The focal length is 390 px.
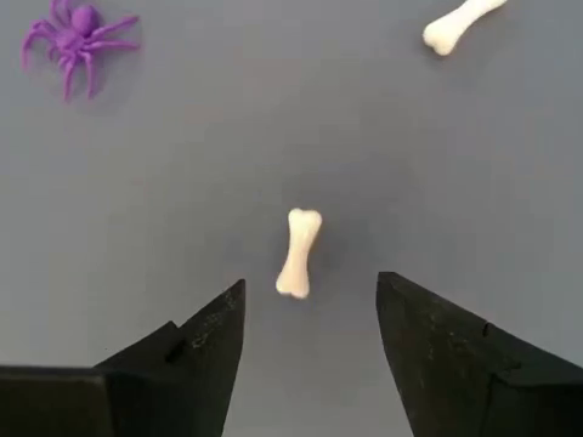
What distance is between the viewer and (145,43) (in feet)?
0.370

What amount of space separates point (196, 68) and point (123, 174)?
3.8 centimetres

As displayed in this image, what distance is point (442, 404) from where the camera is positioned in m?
0.073

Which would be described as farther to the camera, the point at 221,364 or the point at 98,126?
the point at 98,126

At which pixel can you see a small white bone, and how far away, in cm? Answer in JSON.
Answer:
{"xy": [298, 250], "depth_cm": 11.4}

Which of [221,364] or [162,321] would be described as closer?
[221,364]

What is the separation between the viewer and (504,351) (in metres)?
0.065

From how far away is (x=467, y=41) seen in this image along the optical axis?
114 millimetres

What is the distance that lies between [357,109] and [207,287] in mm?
68

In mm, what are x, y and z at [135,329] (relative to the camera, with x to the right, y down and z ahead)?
(-49, 35, 118)

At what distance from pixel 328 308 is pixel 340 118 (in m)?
0.056

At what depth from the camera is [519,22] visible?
4.47 inches

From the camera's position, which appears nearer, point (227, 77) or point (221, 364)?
point (221, 364)

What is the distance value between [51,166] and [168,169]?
36 mm

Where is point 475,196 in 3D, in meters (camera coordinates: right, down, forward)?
(0.053, -0.006, 0.117)

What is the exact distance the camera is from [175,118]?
11.4 centimetres

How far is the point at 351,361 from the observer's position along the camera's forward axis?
0.393 feet

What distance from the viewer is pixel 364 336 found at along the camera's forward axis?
0.391 ft
